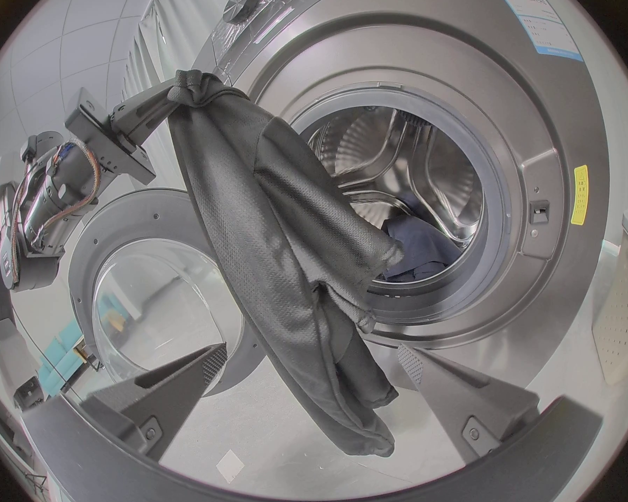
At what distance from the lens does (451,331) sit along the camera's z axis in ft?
0.71

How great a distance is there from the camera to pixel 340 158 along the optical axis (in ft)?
1.57

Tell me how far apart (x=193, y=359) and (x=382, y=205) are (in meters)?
0.51

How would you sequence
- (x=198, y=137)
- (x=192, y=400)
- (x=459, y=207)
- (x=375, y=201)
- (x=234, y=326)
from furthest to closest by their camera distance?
(x=375, y=201) → (x=459, y=207) → (x=234, y=326) → (x=198, y=137) → (x=192, y=400)

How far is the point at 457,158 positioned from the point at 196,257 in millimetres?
565

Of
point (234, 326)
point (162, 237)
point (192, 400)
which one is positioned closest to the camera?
point (192, 400)

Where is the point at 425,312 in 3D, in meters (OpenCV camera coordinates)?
(0.160, 0.087, 0.228)

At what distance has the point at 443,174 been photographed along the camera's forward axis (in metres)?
0.35

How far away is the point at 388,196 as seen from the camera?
444 millimetres

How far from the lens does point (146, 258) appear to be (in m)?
0.23

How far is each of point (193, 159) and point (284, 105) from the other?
141mm

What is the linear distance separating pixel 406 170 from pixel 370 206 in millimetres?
145

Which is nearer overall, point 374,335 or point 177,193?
point 177,193

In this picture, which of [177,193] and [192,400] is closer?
[192,400]

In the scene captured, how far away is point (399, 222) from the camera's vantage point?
415 millimetres

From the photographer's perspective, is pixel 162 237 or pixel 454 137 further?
pixel 162 237

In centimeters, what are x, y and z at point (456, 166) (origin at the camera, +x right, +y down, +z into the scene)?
(32.2, -19.1, 32.5)

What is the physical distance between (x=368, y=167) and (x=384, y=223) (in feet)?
0.49

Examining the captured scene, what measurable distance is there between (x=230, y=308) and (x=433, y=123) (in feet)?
1.21

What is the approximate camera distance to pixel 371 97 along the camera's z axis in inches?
5.12

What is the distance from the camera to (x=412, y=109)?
0.12 metres

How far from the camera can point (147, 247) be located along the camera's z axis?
23.3 centimetres

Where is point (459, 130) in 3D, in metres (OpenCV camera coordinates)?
(0.120, -0.100, 0.108)
